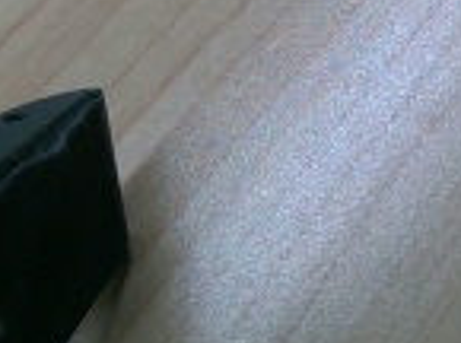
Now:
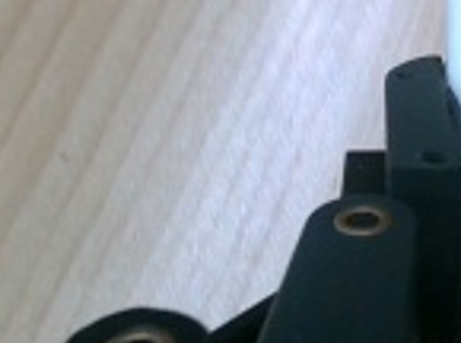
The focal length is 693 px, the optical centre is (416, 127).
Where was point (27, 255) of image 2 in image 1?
[135, 39]
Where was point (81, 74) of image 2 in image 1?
out of view
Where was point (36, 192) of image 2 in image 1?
out of view
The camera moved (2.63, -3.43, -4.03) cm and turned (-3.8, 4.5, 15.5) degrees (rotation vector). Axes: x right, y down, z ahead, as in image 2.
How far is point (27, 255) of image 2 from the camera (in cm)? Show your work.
In image 1: (135, 39)
Lens distortion: small
Without the rotation = (135, 39) rotated by (3.8, -4.5, -15.5) degrees = (47, 78)
Parallax in y = 78 - 255 = -177 px
Pixels from centre = 78 - 127 = -49 px
Depth = (focal length * move down - pixels from centre * move ahead) / parallax = (693 * (-3.43) - (-49) * (-4.03)) / (-177) = (-2376.99 - 197.47) / (-177) = -2574.46 / (-177) = 14.5 cm
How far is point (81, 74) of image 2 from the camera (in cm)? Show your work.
In image 1: out of view, so can't triangulate
Estimated depth: about 15.7 cm
